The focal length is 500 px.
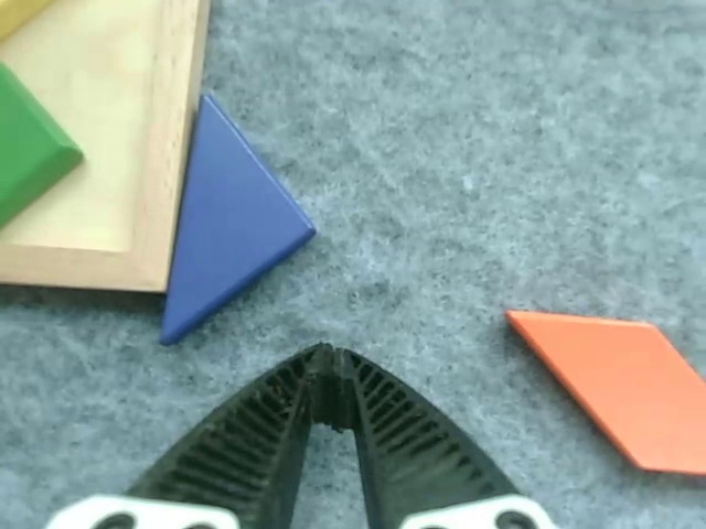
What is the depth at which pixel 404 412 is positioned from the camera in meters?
0.101

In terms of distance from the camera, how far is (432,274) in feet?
0.441

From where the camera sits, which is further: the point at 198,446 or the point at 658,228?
the point at 658,228

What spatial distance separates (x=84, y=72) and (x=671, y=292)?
17.2 centimetres

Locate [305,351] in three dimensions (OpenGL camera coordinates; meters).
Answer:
(-0.015, -0.021, -0.120)

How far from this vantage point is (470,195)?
0.138 meters

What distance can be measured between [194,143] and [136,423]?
7.3 centimetres

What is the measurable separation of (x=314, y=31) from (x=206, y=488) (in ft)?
0.397

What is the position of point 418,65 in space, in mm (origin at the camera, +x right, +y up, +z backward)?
(15, 57, -142)

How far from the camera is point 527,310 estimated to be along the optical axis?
134 mm

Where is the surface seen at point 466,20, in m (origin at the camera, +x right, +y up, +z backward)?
(0.029, 0.071, -0.145)

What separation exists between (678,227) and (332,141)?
0.099 metres

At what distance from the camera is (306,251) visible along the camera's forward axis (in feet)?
0.441

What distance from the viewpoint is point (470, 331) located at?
133 millimetres

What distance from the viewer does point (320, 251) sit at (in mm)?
135

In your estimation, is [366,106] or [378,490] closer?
[378,490]

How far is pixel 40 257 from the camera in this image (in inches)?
4.89

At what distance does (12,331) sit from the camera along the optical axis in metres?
0.130

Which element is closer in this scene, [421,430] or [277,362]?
[421,430]

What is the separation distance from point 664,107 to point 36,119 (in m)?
0.170
